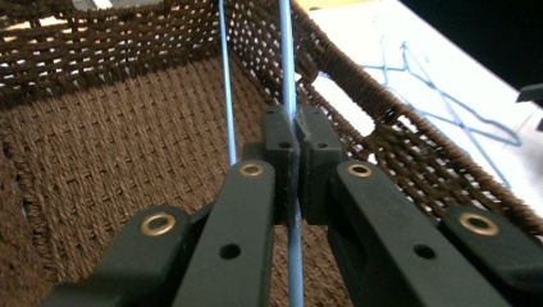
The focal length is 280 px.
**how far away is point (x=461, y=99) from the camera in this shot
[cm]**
49.3 centimetres

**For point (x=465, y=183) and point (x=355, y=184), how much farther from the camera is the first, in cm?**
13.4 centimetres

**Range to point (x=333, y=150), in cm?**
8.7 centimetres

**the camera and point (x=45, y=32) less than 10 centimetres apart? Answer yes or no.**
no

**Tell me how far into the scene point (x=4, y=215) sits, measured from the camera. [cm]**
14.9 centimetres

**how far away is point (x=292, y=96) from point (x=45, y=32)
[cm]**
23.9 centimetres

